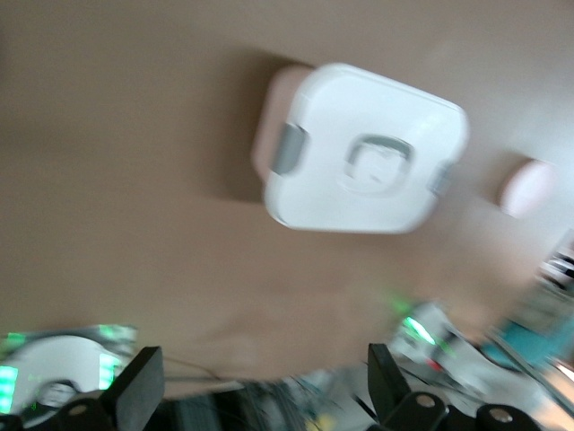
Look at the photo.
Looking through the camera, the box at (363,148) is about 49.9 cm away.
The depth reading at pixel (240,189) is 62.8 cm.
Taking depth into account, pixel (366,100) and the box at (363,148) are 6.9 cm apart.
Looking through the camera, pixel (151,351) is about 14.2 cm away.
